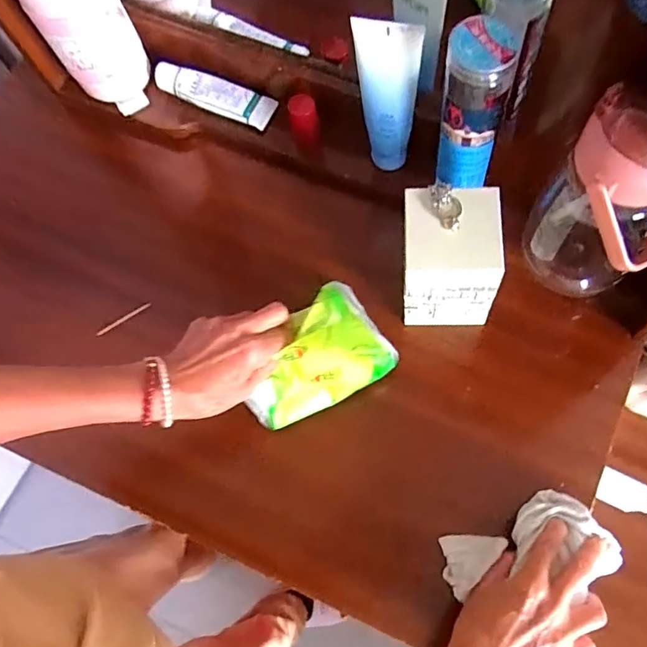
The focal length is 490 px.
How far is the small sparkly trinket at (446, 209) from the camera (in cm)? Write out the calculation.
Endpoints: (433, 185), (458, 226)
Real size ≈ 4.0 cm
Size in the image = √((458 - 433)² + (226 - 185)²) = 48 px
Distance = focal length × real size / size in the image = 490 × 4.0 / 48 = 40.8 cm
